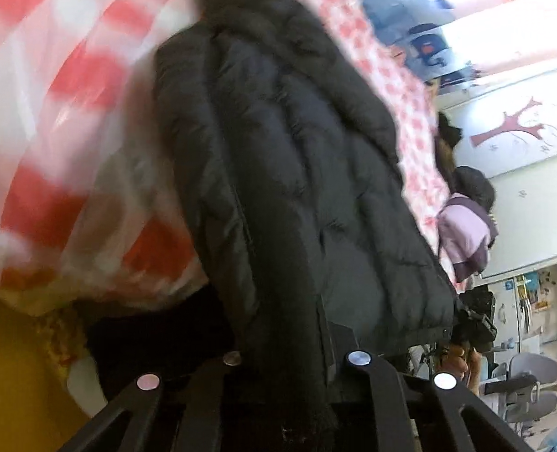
the spot at column 507, row 115 range from camera - 1.3 metres
the spot at column 488, row 110 vs the spot at column 141, row 189 closest - the spot at column 141, row 189
the spot at column 427, row 111 camera depth - 1.2 metres
the spot at column 494, row 149 depth from viewpoint - 1.4 metres
the spot at column 85, row 172 distance from the spot at column 507, row 115 - 2.2 metres
